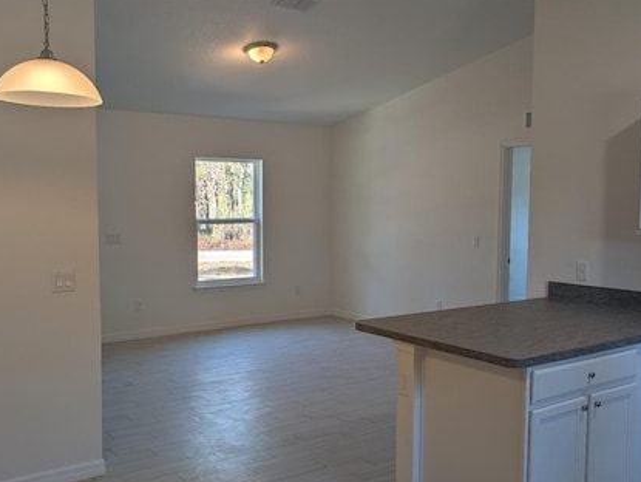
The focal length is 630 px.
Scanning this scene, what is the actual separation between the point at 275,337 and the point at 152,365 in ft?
5.48

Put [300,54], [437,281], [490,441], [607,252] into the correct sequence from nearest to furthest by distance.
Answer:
1. [490,441]
2. [607,252]
3. [300,54]
4. [437,281]

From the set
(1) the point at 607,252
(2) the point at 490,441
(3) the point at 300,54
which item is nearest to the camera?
(2) the point at 490,441

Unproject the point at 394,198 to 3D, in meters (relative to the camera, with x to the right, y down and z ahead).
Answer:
(0.88, -0.50, 7.48)

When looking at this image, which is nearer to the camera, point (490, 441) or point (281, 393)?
point (490, 441)

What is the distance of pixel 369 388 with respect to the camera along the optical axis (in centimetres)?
520

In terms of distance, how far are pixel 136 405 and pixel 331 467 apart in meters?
1.85

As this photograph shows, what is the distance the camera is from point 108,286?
6.88 meters

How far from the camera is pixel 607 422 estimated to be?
9.32ft

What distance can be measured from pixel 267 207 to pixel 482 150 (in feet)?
9.47

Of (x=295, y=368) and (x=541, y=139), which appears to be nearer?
(x=541, y=139)

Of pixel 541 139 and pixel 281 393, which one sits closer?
pixel 541 139

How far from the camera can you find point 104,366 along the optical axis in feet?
19.1

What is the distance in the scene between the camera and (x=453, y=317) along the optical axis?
3263mm

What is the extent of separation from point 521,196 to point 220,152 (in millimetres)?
3514

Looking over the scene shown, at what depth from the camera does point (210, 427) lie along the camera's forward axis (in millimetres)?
4264

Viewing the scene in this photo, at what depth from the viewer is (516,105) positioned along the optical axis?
6000 mm

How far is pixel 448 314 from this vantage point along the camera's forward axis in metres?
3.37

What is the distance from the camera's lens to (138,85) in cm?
617

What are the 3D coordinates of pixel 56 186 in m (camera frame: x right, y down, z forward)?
(-1.40, -0.29, 3.32)

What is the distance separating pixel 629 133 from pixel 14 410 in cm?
376

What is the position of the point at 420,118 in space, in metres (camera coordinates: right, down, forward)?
(1.12, -1.37, 7.07)

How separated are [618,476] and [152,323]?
5.46m
